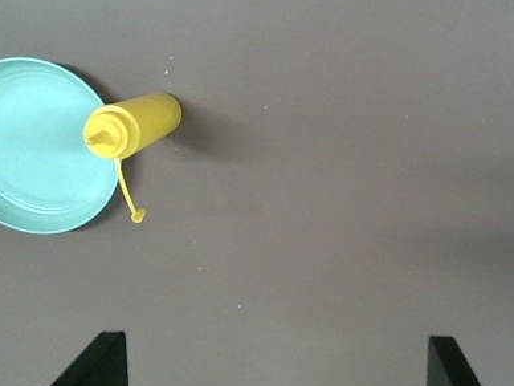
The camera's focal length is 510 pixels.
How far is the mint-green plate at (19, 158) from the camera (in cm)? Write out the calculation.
True span ≈ 19.6 cm
Opposite edges: (10, 59), (43, 232)
Span in the image = √((43 - 10)² + (232 - 59)²) = 176 px
Distance from the camera = focal length × true span / span in the image = 510 × 19.6 / 176 = 56.8 cm
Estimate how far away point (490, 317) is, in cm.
61.7
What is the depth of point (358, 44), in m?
0.55
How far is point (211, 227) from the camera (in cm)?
60.2
